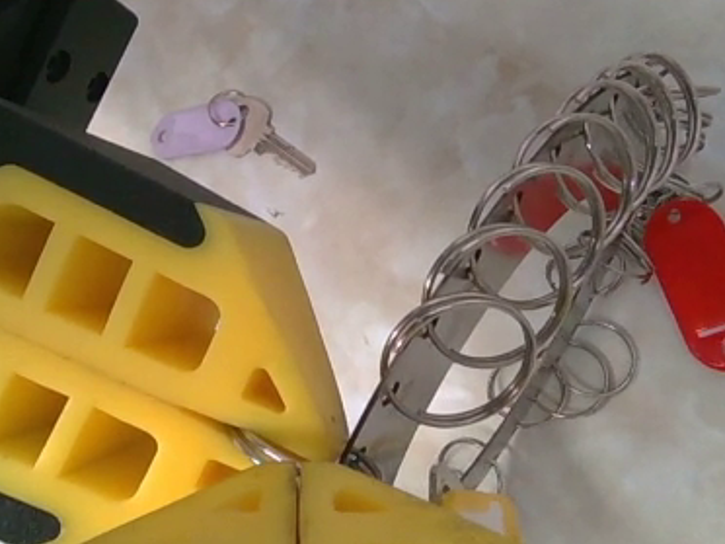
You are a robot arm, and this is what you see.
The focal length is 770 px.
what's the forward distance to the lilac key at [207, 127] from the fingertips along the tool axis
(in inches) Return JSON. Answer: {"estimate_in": 9.7}
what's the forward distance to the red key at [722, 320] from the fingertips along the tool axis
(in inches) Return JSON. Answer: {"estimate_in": 3.9}
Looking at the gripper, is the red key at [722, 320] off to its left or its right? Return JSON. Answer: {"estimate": "right"}
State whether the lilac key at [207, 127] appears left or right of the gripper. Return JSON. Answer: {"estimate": "left"}
